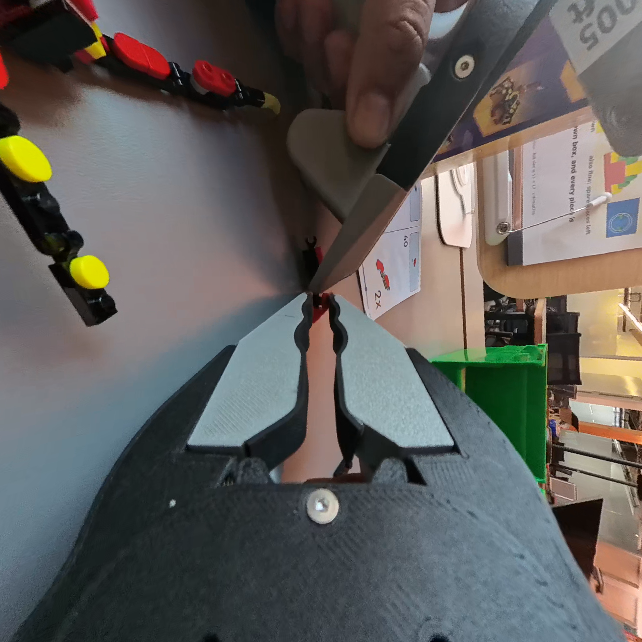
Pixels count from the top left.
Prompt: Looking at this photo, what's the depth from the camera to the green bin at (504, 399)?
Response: 43.8 centimetres

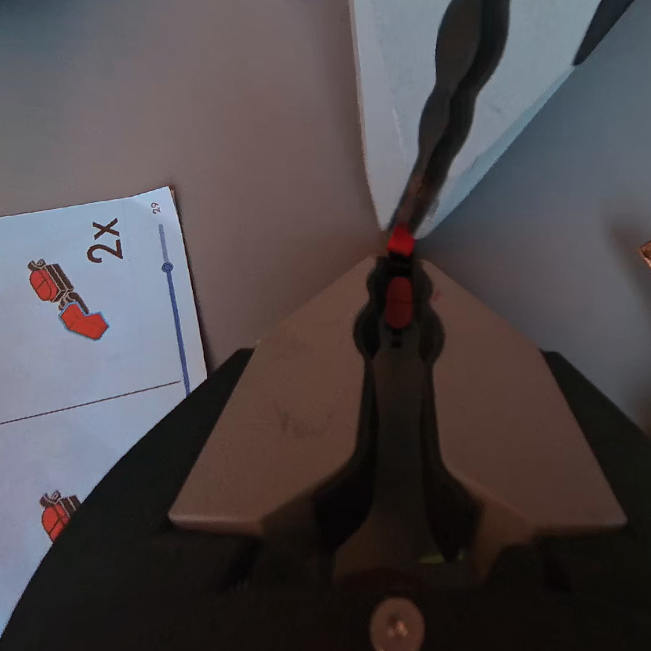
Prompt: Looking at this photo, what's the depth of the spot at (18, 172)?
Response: 16.2 centimetres

